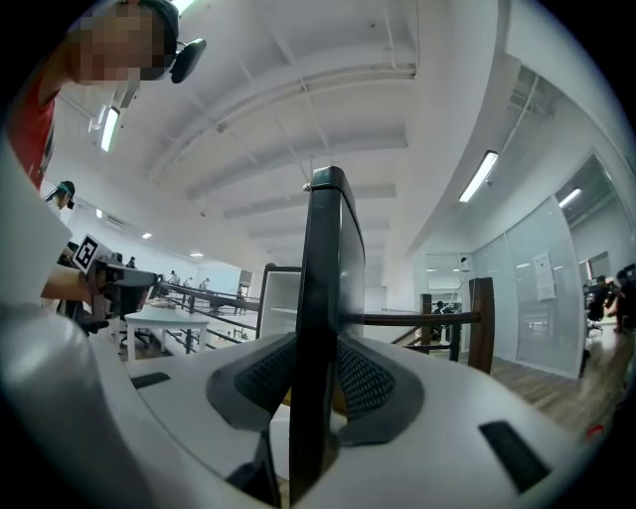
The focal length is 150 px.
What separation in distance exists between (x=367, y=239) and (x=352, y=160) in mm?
3335

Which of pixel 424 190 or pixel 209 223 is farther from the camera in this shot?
pixel 209 223

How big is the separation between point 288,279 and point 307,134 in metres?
2.682

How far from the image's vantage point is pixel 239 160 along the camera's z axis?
8.729 feet

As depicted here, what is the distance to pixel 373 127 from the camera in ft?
6.300

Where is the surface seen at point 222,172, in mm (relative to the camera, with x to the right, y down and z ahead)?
(-2249, -1991, 2917)

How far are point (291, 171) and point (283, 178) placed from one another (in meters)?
0.307

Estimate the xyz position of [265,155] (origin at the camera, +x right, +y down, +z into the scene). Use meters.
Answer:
(-1.038, -2.033, 2.591)

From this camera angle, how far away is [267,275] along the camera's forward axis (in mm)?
621

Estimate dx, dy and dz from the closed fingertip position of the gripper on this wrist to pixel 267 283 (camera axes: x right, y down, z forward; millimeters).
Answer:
(-206, 62, 513)

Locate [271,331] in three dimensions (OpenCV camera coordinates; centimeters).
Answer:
(-20.2, 33.0, 61.0)

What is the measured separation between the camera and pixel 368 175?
300.4 centimetres

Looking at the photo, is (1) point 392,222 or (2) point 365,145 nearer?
(2) point 365,145

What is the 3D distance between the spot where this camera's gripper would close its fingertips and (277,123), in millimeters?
2272

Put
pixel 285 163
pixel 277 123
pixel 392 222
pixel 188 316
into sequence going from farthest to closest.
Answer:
pixel 392 222 > pixel 285 163 > pixel 277 123 > pixel 188 316

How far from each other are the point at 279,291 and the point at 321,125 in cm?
265.3

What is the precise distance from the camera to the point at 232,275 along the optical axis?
6426 millimetres

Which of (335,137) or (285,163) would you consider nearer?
(335,137)

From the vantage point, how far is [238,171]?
294.8 centimetres

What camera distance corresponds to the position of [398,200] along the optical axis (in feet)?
10.088

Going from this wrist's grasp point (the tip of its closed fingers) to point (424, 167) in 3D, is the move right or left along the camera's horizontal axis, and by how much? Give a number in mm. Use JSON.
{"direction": "right", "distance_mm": 1375}

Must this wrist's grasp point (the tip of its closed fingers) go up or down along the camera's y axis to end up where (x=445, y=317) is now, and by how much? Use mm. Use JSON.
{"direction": "down", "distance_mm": 317}

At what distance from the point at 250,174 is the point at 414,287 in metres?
4.515

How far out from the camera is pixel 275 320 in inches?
25.41

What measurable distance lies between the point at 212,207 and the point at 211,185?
1110 millimetres

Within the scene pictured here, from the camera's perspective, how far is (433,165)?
1.271m

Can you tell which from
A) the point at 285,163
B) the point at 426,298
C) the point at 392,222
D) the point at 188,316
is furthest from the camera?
the point at 392,222
